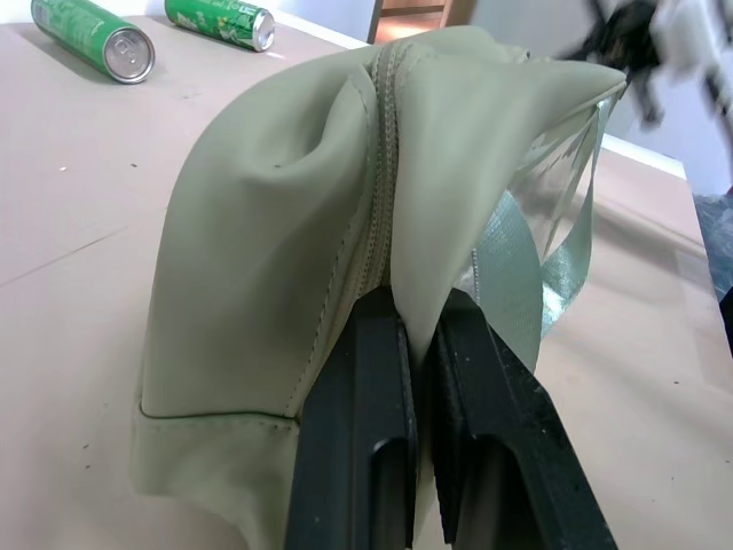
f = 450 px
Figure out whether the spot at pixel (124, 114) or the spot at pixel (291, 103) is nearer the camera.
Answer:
the spot at pixel (291, 103)
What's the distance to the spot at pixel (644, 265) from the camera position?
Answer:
~39.3 cm
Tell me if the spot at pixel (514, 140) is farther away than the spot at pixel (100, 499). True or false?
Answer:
false
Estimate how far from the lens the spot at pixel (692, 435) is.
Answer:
~24.5 cm
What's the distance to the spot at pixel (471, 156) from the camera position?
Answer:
~7.8 cm
